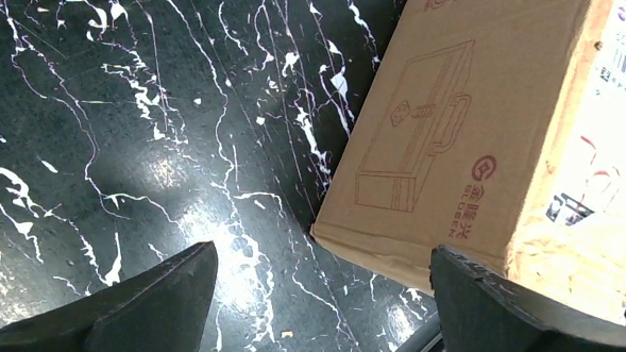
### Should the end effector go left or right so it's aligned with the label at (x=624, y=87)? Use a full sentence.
To reach the label at (x=624, y=87), the hand has to go right.

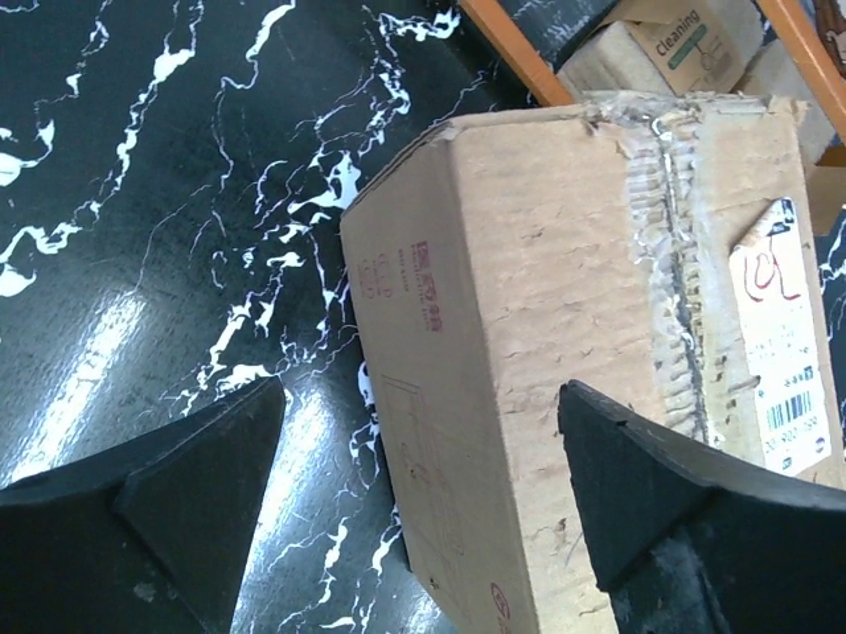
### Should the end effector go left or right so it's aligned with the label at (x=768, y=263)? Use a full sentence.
To reach the label at (x=768, y=263), the hand has to go right.

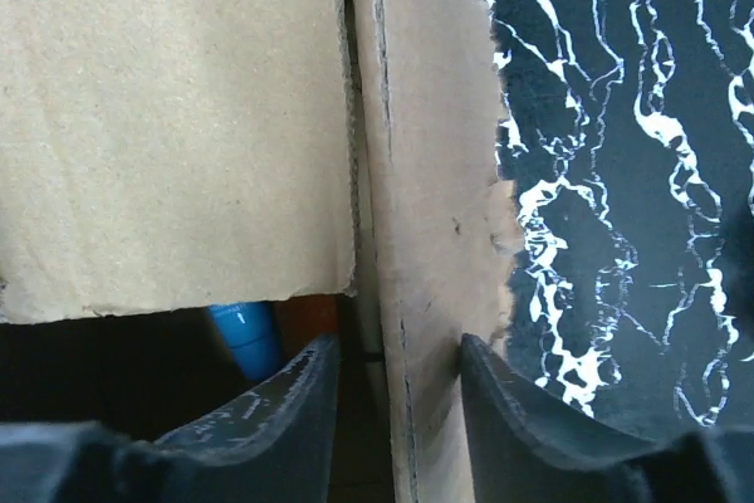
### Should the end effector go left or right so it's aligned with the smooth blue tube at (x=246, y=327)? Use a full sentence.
To reach the smooth blue tube at (x=246, y=327), the hand has to go left.

